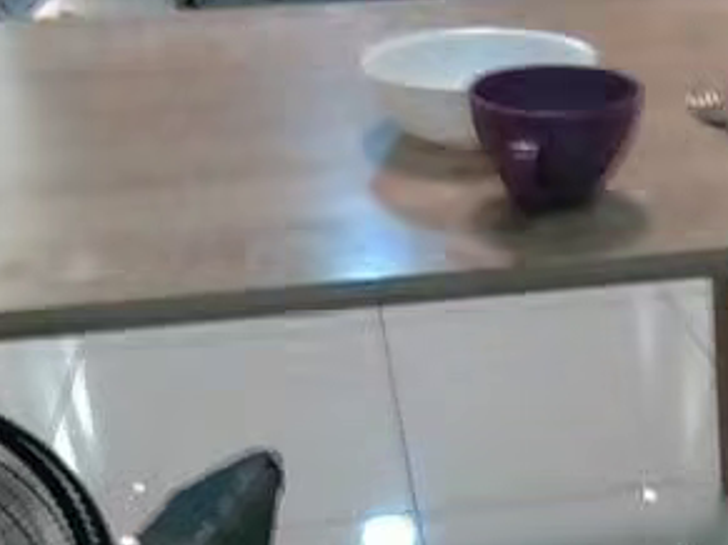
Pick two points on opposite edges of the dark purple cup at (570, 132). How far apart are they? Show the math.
Actual span ~ 7.4 cm
Edge pixels: (487, 147), (635, 122)
Apparent span = sqrt((635 - 487)**2 + (147 - 122)**2) = 150 px
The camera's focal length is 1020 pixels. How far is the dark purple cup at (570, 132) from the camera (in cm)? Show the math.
Distance = focal length * actual span / apparent span = 1020 * 7.4 / 150 = 50.3 cm
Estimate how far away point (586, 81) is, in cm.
55.1
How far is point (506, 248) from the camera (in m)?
0.515
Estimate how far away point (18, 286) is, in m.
0.496
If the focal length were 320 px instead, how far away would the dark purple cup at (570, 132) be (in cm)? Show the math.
Distance = focal length * actual span / apparent span = 320 * 7.4 / 150 = 15.8 cm
